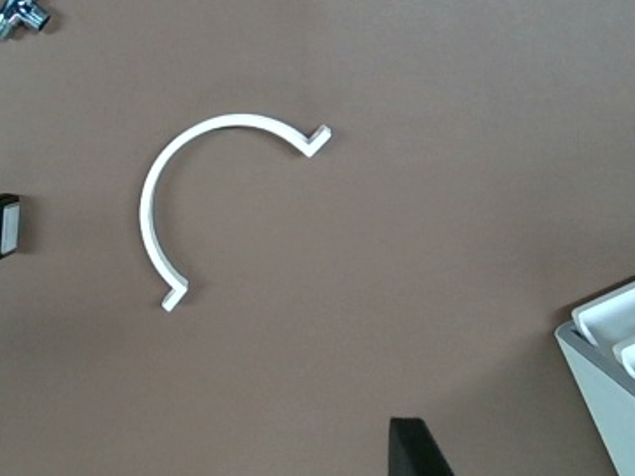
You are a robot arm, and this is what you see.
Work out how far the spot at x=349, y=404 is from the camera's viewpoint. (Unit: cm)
61.5 centimetres.

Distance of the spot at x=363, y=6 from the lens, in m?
0.536 metres.

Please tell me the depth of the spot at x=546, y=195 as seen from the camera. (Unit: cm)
59.3 centimetres.

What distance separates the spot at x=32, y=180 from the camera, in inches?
21.0 inches.

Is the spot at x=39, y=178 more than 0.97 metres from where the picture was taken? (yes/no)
No.

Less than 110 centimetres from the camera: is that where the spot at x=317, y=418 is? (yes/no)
Yes.

